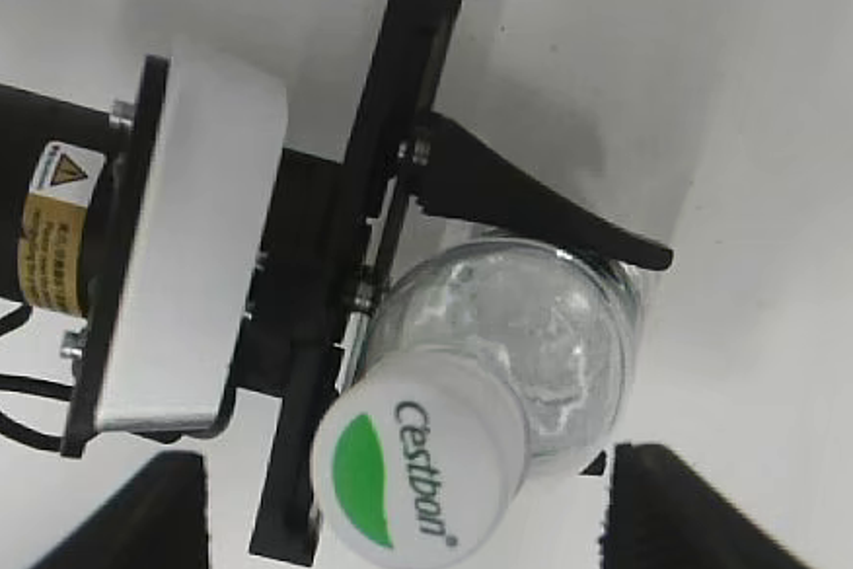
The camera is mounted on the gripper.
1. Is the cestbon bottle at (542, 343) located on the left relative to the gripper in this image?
no
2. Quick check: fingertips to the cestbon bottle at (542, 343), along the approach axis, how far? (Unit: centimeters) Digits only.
7.9
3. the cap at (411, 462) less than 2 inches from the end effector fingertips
yes
